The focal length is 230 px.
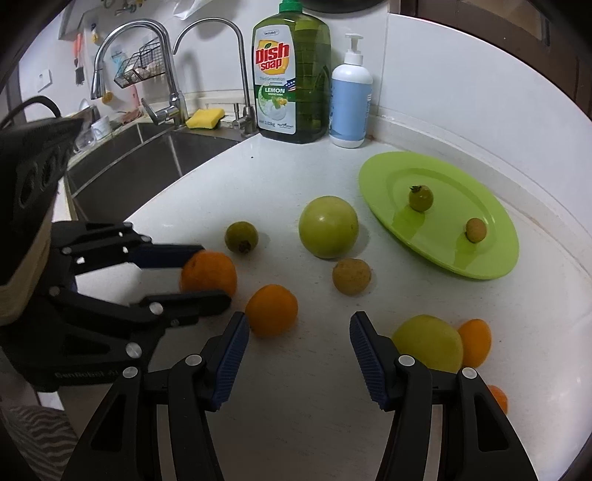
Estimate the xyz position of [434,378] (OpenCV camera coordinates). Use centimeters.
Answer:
(5.1, 4.7, 6.5)

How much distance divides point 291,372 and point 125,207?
2.022 ft

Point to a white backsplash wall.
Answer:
(444, 74)

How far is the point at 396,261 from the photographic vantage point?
0.19 metres

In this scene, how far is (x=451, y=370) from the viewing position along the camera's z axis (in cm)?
9.2

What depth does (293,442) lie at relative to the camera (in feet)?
0.34

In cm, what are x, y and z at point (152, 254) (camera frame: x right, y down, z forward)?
(-10.0, 0.0, 13.4)

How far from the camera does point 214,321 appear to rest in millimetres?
155

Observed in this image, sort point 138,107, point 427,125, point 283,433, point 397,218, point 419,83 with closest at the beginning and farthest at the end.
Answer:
point 283,433, point 397,218, point 419,83, point 427,125, point 138,107

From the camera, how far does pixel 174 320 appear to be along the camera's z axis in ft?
0.34

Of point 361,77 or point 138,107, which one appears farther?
point 138,107

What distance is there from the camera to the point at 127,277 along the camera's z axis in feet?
0.58

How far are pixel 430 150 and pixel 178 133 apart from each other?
583mm

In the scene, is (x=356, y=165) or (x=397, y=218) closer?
(x=397, y=218)

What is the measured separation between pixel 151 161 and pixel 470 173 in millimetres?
735

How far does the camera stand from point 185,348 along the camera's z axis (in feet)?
0.46

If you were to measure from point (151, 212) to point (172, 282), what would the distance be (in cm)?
12.2

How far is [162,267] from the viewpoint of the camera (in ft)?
0.47
